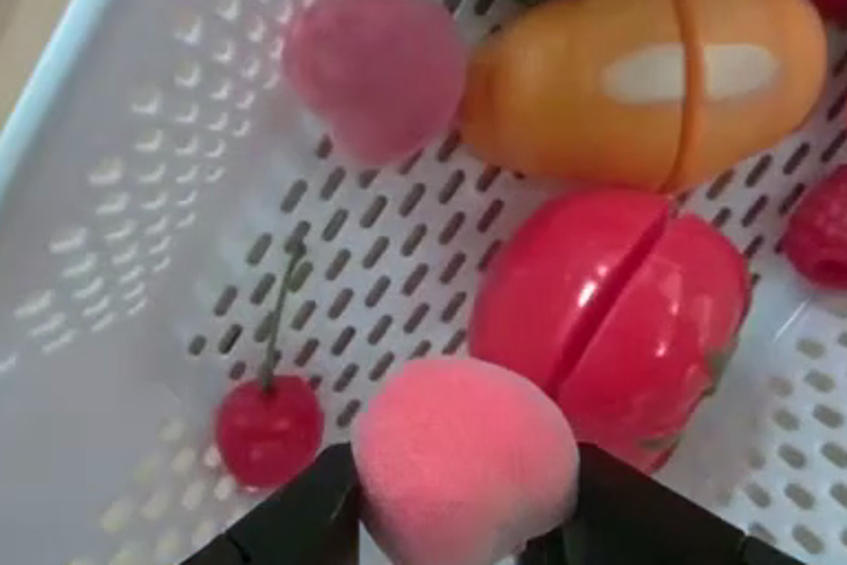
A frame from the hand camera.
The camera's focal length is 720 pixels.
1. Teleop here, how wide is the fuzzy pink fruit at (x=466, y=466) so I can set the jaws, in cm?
About 2.9 centimeters across.
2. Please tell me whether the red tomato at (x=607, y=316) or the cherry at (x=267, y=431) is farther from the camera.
The cherry is farther.
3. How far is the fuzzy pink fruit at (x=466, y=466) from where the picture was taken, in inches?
About 3.6 inches.
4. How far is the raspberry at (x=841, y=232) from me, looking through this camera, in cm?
Maybe 15.1 centimeters.
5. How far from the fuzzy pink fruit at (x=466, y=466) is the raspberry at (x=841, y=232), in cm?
Just about 11.1 centimeters.
